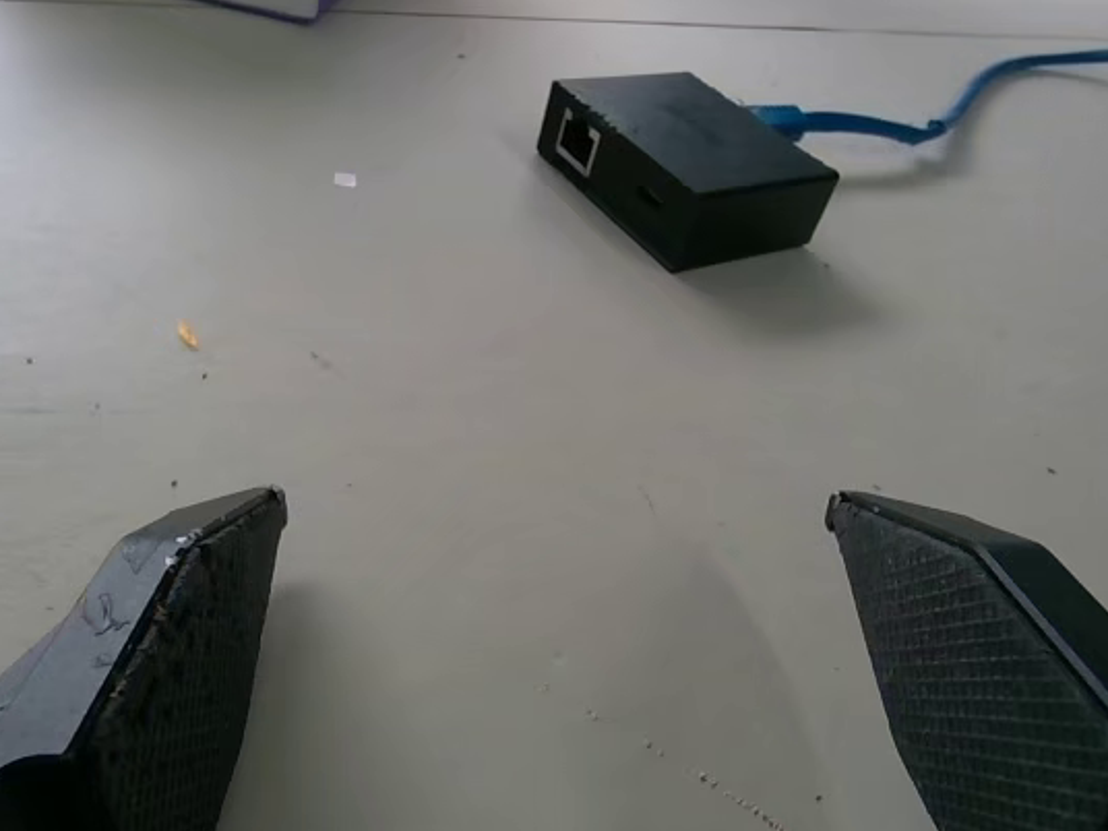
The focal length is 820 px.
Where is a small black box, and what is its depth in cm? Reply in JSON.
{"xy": [679, 162], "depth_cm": 18.1}
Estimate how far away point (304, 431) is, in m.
0.131
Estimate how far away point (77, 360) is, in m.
0.133
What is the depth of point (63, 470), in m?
0.118
